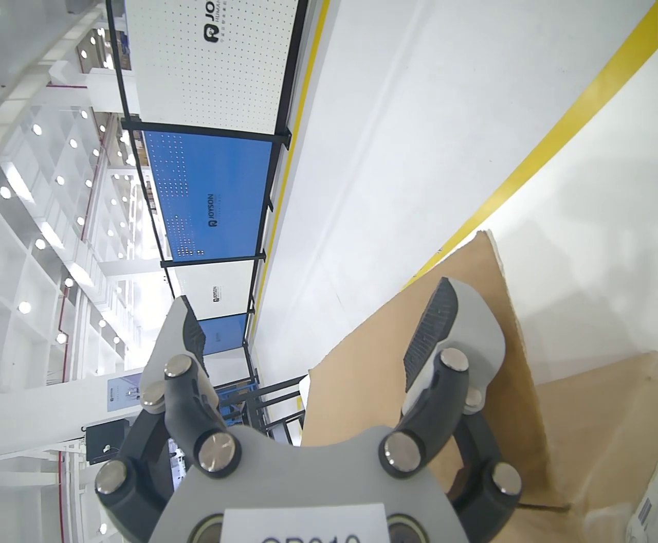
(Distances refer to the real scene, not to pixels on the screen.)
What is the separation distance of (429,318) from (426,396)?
0.036 metres

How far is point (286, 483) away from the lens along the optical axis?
0.174ft

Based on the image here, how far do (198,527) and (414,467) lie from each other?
0.156 ft

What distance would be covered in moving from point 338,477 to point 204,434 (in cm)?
3.4

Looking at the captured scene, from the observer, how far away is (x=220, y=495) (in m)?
0.051

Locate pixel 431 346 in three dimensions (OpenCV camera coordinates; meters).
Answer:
(0.037, 0.026, 0.085)

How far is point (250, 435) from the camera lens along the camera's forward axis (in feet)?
0.200

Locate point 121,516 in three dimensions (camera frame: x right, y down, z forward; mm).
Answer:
(-50, 60, 55)

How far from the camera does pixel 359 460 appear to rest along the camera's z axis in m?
0.056

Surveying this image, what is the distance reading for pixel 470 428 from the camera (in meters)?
0.074

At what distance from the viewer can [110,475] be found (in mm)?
60

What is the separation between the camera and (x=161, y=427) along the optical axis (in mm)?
74

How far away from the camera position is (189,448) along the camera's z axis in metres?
0.060

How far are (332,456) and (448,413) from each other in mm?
30

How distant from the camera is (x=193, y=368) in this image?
0.255 ft

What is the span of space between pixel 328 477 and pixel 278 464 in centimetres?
1.1

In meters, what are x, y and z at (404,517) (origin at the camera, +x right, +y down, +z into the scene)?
(0.017, 0.050, 0.048)
